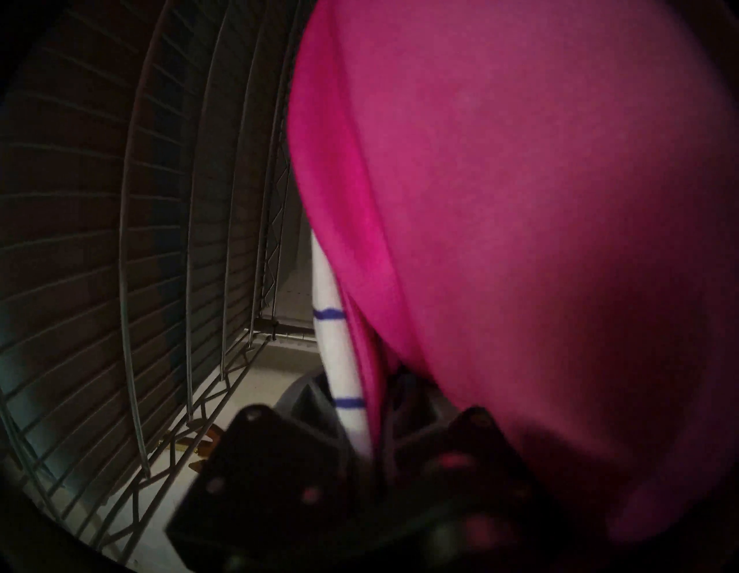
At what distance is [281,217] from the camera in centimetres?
43.3

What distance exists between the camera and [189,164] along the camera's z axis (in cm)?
19.8

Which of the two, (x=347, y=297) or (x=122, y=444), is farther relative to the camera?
(x=122, y=444)

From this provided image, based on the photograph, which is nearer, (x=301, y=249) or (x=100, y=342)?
(x=100, y=342)

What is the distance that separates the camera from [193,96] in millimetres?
180

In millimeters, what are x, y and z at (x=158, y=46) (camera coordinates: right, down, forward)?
(-123, -141, 125)

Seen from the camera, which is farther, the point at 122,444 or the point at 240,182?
the point at 240,182

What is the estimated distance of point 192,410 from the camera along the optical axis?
0.250 m

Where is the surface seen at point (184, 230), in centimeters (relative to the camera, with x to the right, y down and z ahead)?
(-14.4, -4.3, 20.8)

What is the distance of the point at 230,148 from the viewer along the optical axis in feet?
0.847

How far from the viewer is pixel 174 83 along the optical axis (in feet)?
0.502

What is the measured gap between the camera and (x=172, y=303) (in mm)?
206

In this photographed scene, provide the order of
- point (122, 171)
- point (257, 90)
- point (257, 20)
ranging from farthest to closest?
point (257, 90), point (257, 20), point (122, 171)

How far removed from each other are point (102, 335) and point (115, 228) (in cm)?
6.1

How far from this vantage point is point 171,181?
18.1cm

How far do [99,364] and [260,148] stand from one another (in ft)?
0.963

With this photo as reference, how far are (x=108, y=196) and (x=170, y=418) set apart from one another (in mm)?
188

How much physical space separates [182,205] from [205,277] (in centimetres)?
8.0

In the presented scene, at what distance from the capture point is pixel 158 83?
138 mm

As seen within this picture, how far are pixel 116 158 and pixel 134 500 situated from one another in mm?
223

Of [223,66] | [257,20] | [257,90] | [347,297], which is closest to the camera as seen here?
[347,297]

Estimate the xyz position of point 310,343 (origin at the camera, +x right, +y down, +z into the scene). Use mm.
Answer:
(-95, 98, 463)

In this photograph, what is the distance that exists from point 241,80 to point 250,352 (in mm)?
349
